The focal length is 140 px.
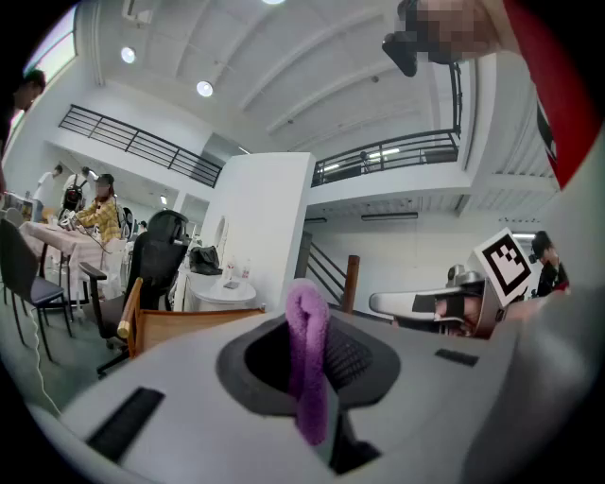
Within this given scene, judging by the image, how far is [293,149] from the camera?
17.064 ft

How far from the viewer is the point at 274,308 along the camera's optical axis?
0.996 meters

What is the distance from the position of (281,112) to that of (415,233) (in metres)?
5.522

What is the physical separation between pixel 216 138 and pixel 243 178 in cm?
339.5

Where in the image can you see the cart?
(174,324)

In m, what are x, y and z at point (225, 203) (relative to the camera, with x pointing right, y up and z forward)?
(-1.502, 0.742, 2.516)

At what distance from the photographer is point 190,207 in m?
3.423

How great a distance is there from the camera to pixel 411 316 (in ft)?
0.367

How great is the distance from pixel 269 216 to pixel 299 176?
0.472 metres

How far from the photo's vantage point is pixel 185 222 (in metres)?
0.692

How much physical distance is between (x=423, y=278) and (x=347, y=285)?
1938 millimetres

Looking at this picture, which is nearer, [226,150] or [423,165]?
[423,165]

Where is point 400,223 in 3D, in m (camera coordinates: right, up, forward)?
(2.407, 0.458, 3.129)

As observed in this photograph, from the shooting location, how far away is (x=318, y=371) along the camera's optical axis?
0.259 feet

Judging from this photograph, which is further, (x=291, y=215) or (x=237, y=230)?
(x=237, y=230)

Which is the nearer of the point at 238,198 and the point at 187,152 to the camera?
the point at 238,198

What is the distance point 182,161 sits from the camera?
3.006 metres

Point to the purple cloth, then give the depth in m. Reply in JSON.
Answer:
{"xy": [308, 365], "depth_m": 0.080}

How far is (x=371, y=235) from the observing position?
138.07 inches
